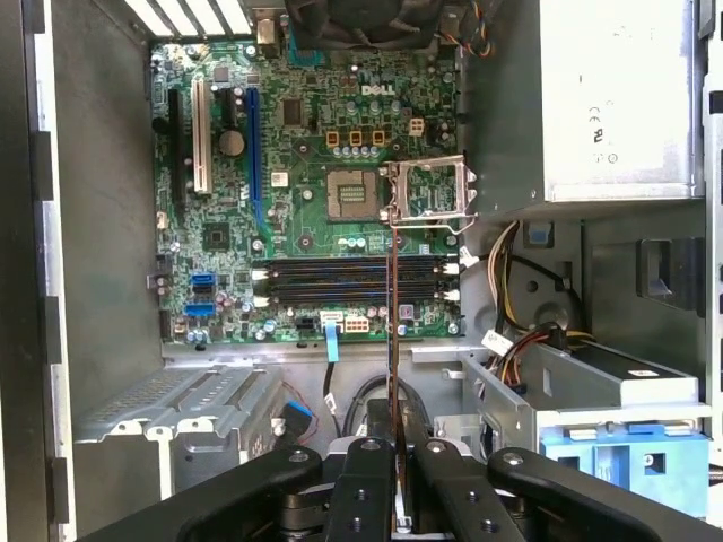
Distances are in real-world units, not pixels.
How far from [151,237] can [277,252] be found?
10.0 cm

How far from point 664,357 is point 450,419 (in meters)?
0.144

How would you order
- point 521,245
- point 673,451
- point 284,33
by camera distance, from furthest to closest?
point 521,245 > point 284,33 > point 673,451

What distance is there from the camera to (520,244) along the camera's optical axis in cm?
37.7

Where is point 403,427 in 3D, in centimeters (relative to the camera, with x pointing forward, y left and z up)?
(13.9, -1.3, -4.7)

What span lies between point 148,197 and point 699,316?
37.6 cm

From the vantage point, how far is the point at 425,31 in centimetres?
28.6

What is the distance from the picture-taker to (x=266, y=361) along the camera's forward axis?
37.7 cm

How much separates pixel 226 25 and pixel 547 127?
0.848 feet

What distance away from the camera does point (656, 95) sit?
222 mm

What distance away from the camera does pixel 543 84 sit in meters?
0.221

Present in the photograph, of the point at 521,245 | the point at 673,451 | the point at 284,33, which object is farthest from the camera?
the point at 521,245

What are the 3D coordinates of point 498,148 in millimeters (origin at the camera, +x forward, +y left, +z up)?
(291, -89, 84)

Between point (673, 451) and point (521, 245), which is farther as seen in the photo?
point (521, 245)

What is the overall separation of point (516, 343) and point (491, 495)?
0.252m

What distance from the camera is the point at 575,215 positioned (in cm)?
31.2

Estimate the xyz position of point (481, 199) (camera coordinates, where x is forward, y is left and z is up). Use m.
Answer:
(0.330, -0.088, 0.057)

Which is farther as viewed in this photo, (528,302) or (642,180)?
(528,302)

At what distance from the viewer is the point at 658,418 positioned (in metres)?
0.224

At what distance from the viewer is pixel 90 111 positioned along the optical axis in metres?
0.279

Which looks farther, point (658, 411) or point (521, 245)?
point (521, 245)

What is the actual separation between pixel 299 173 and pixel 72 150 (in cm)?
15.7

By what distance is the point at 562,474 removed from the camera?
0.327 ft
